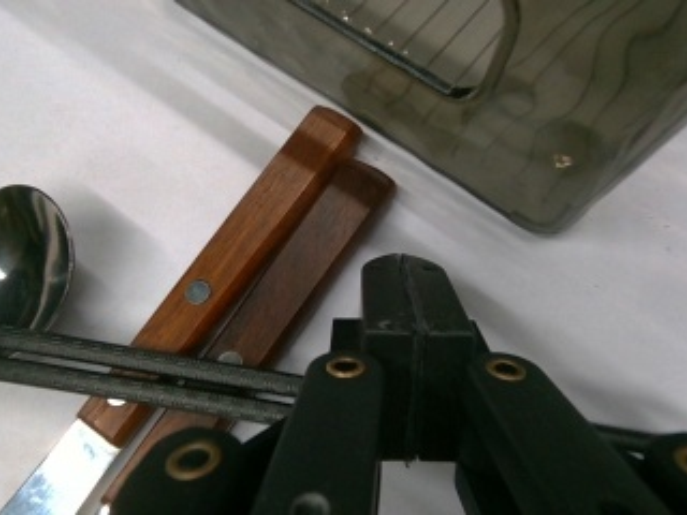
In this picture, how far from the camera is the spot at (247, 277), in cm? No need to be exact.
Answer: 11 centimeters
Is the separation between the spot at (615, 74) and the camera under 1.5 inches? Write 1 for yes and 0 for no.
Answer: 0
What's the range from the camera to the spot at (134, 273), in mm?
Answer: 122 millimeters
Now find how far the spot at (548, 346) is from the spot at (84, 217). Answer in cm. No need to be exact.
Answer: 13 centimeters
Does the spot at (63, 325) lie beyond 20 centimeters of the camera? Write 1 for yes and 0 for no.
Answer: 0
